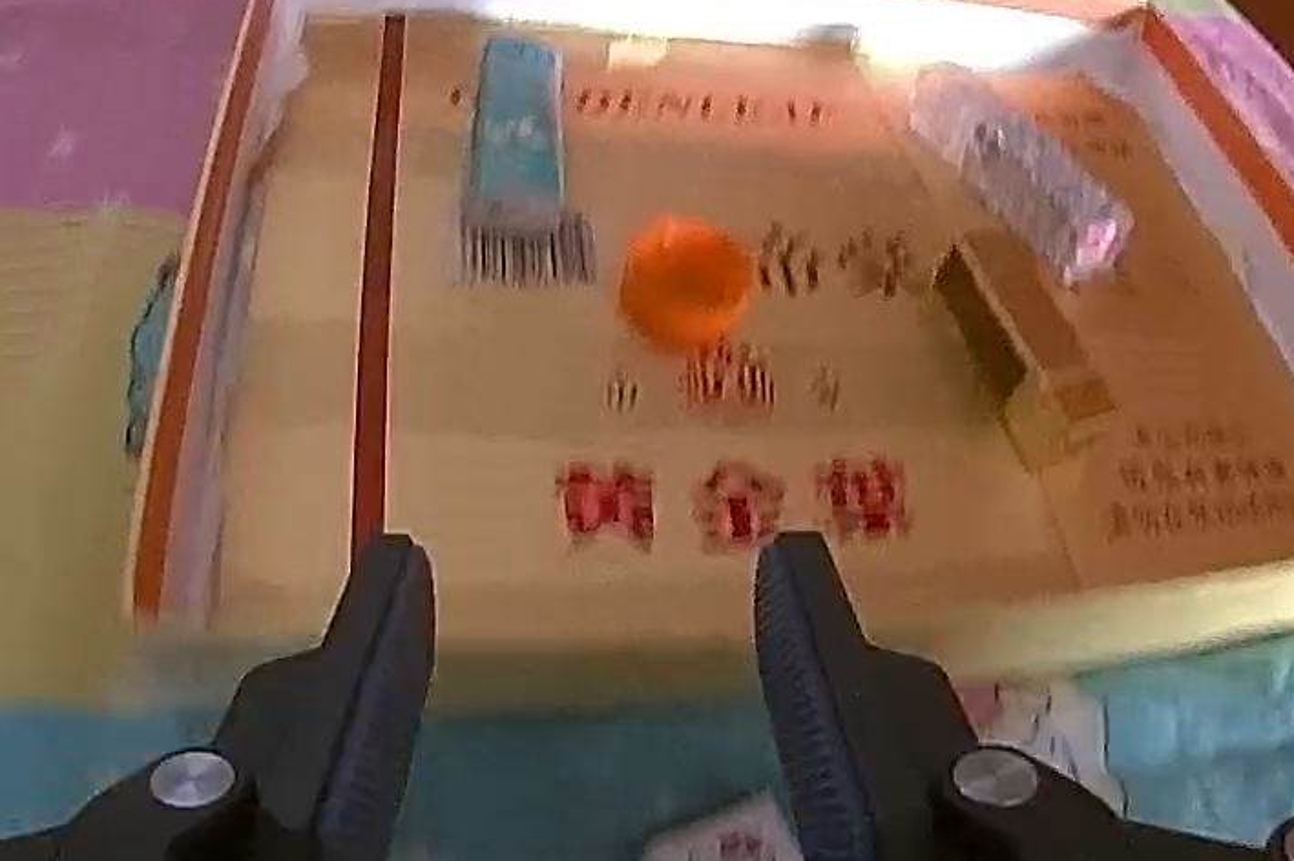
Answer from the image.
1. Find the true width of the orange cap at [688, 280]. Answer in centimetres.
about 2.9 cm
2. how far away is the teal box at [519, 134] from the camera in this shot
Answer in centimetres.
about 27.7 cm
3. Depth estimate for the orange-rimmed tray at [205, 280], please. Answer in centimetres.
about 22.1 cm
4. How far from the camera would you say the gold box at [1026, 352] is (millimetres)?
about 243 mm
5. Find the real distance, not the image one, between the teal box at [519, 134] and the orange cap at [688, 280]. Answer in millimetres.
about 61 mm
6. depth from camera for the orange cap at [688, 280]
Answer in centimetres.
about 24.9 cm
